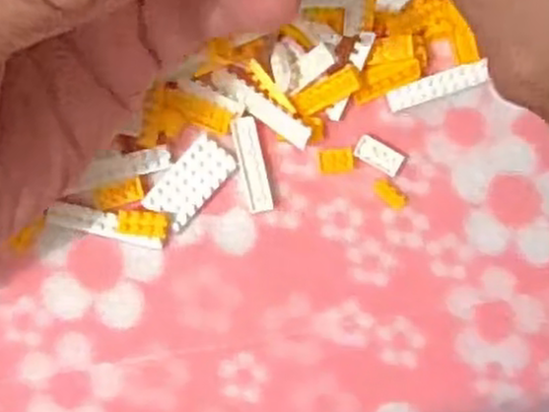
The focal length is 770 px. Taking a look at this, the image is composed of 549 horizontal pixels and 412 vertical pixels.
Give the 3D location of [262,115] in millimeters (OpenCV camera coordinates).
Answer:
(-4, -30, 259)

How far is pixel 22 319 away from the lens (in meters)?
0.253

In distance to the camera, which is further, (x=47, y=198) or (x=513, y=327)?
(x=513, y=327)

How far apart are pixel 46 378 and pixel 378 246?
12.0 centimetres

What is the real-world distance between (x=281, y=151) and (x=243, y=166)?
0.015 metres

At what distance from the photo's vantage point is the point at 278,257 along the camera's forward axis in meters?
0.262

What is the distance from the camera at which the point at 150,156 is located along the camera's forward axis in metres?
0.256

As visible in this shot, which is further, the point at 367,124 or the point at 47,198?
the point at 367,124

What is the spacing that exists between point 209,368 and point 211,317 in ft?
0.055

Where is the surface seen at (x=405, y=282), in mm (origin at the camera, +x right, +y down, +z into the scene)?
(45, 26, 267)

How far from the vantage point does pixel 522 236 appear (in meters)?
0.271

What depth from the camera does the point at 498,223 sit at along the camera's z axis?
0.887ft

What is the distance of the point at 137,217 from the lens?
250 millimetres

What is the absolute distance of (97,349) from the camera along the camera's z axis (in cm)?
25.6

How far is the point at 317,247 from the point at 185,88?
70mm

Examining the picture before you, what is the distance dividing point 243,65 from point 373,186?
0.060m

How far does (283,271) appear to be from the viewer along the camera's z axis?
26.2 centimetres

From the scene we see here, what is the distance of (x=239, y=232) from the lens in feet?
0.857

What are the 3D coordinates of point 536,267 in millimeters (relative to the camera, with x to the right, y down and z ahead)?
(91, 21, 272)

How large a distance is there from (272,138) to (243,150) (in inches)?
0.47

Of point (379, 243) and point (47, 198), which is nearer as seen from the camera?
point (47, 198)
